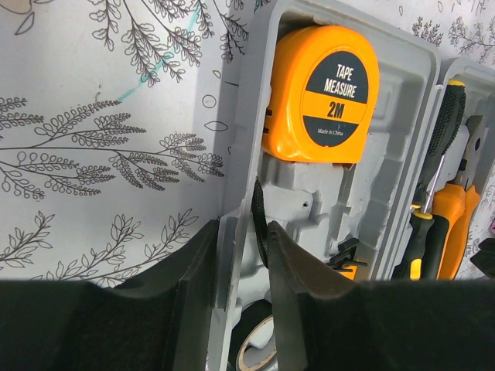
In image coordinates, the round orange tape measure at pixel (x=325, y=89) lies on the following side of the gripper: right.
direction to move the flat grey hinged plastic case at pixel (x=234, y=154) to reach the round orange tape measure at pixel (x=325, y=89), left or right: right
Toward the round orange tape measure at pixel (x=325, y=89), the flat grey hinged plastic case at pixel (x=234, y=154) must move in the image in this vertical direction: up.
